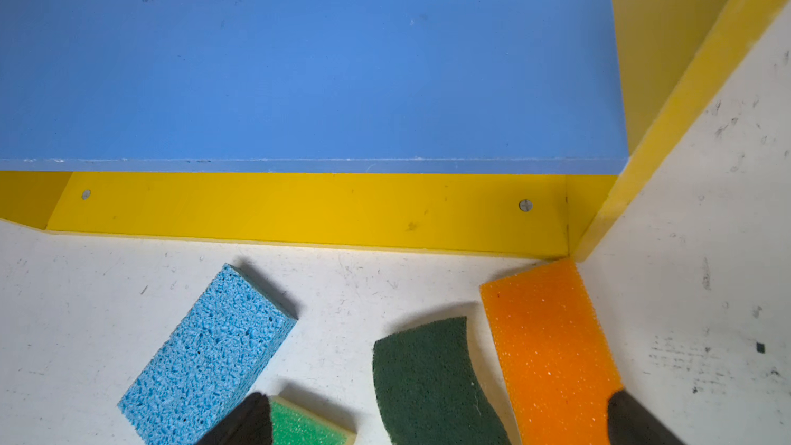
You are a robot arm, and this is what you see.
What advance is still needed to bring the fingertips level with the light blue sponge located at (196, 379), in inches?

4.7in

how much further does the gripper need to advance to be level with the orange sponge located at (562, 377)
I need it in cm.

8.9cm

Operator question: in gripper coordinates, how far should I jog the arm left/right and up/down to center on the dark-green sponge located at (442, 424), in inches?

0.2in right, 4.8in down

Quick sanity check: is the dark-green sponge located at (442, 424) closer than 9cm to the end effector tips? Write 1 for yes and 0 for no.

0

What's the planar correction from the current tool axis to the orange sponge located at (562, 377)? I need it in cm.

7.8cm right, 10.0cm down

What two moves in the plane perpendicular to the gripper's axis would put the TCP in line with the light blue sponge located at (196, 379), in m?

0.178m left, 0.139m down

